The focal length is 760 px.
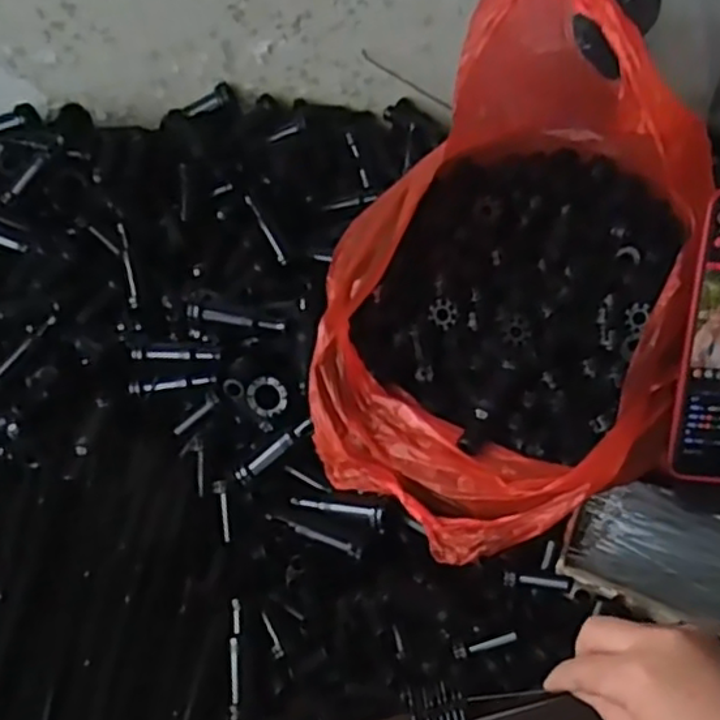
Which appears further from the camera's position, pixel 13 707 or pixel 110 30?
pixel 110 30

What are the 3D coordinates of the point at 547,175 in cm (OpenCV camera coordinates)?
(12.8, -12.3, 53.4)

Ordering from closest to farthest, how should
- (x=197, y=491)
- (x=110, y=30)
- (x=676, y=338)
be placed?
(x=676, y=338)
(x=197, y=491)
(x=110, y=30)

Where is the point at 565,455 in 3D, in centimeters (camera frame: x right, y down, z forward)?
(12.2, 5.8, 44.1)

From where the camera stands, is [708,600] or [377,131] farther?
[377,131]

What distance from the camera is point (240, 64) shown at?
677 mm

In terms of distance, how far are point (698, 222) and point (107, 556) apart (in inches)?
15.26

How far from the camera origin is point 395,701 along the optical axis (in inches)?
15.60

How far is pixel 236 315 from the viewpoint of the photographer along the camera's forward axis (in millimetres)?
522

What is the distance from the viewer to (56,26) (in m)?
0.64

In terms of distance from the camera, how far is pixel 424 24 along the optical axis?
0.67 meters

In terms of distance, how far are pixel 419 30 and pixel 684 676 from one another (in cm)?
55.5

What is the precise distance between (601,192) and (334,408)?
9.49 inches

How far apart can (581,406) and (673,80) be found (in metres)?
0.32

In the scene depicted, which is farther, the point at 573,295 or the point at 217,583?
the point at 573,295

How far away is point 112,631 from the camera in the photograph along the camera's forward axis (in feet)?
1.37

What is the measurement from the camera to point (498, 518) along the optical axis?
443 millimetres

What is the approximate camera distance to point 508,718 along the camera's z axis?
389mm

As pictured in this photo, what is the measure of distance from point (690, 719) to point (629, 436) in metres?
0.16

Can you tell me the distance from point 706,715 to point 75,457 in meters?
0.39

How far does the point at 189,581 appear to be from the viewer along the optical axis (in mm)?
432

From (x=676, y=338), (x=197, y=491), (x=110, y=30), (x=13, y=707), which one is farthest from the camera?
(x=110, y=30)

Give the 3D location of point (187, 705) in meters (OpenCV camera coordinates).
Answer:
(-0.093, 0.186, 0.392)
